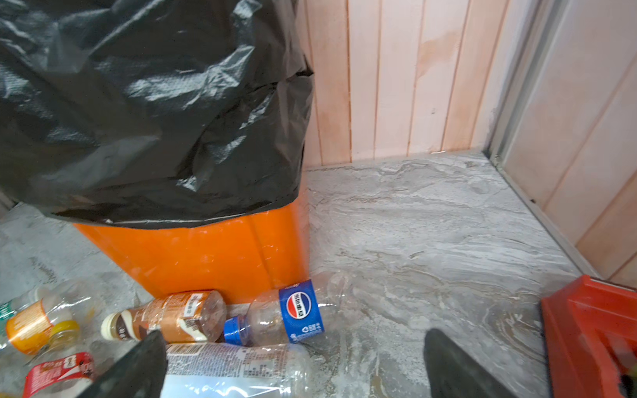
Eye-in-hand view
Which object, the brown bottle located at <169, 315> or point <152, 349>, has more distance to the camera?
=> the brown bottle located at <169, 315>
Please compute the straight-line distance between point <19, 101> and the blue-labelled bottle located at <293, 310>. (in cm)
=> about 27.2 cm
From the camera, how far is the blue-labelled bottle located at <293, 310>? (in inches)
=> about 11.2 in
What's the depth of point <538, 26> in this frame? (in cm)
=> about 42.1 cm
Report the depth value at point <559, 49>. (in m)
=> about 0.422 m
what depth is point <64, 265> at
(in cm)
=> about 43.6 cm
